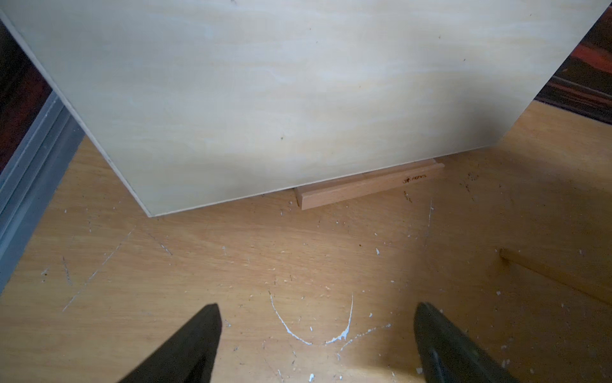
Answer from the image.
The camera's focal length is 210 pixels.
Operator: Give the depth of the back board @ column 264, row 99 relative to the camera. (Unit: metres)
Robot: 0.153 metres.
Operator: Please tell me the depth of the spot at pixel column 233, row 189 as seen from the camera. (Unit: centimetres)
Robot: 20.2 centimetres.
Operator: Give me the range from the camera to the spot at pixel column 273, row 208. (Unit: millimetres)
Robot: 269 millimetres.
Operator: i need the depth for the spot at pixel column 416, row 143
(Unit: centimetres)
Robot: 25.2 centimetres.
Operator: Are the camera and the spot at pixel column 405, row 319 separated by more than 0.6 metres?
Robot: No.
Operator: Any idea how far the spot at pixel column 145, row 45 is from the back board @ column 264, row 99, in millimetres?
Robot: 68 millimetres.
